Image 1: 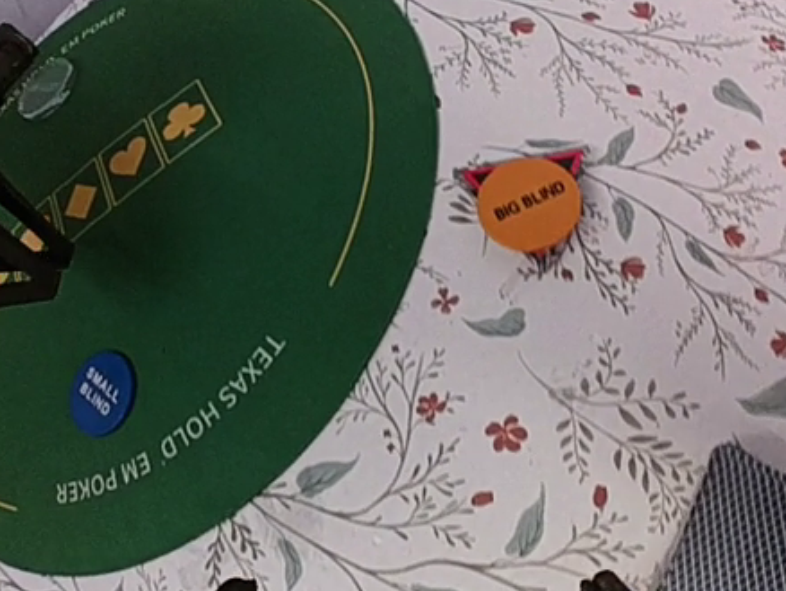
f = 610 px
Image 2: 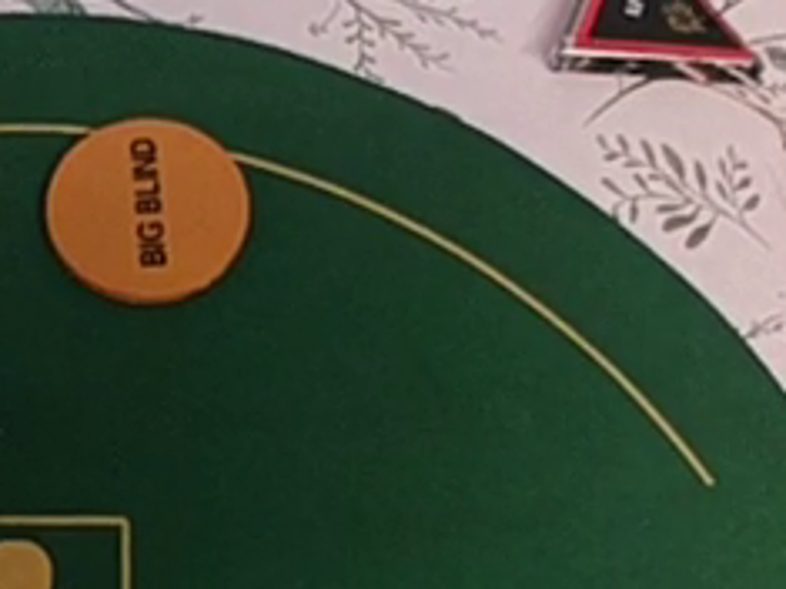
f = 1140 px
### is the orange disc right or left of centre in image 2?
left

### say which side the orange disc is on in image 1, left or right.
right

